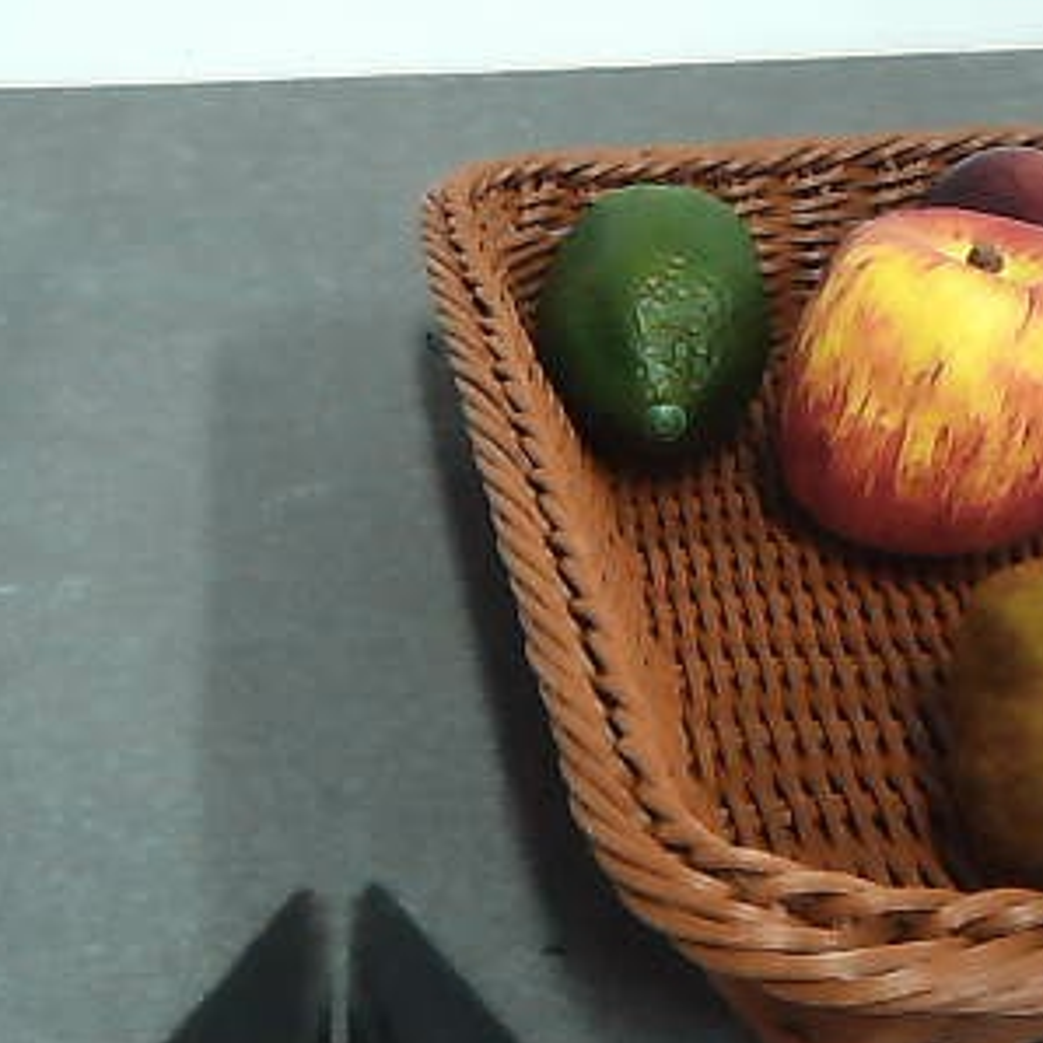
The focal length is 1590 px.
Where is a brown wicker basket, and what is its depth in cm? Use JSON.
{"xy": [740, 666], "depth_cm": 32.4}
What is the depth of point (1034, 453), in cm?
31.7
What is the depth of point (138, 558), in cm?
37.8
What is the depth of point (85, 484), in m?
0.406
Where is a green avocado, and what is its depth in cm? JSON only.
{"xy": [652, 327], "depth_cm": 36.0}
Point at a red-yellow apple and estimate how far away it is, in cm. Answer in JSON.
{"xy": [957, 369], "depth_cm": 31.3}
